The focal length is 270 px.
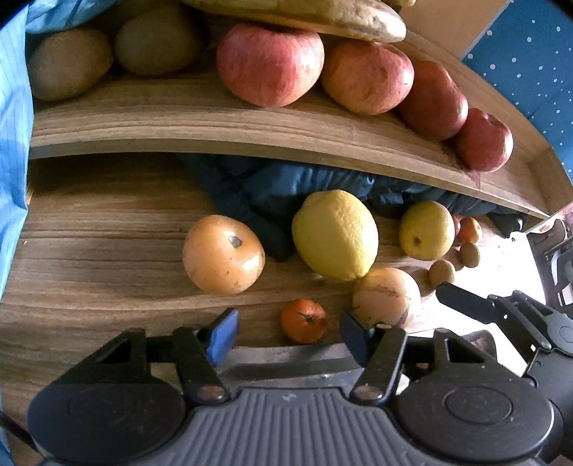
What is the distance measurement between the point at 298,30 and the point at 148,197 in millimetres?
149

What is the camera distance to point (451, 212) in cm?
25.2

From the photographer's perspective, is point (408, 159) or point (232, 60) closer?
point (232, 60)

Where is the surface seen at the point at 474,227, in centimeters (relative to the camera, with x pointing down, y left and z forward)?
(-1.0, -21.1, 24.8)

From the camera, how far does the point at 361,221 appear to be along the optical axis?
162 millimetres

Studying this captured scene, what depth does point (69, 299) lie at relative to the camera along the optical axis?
0.424 feet

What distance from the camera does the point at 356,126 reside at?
176 millimetres

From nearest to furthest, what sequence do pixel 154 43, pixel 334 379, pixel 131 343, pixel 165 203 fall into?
1. pixel 131 343
2. pixel 154 43
3. pixel 334 379
4. pixel 165 203

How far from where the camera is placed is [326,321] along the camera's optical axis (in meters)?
0.160

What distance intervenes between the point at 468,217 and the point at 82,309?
1.210 feet

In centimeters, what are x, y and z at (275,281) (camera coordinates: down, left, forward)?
(3.3, 0.8, 18.1)

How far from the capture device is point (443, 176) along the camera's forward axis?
191 mm

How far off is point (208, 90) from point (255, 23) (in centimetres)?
5.4

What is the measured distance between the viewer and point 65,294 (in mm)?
129

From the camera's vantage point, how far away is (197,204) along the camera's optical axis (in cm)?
18.7

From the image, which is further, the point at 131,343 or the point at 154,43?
the point at 154,43

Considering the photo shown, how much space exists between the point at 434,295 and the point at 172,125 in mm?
249
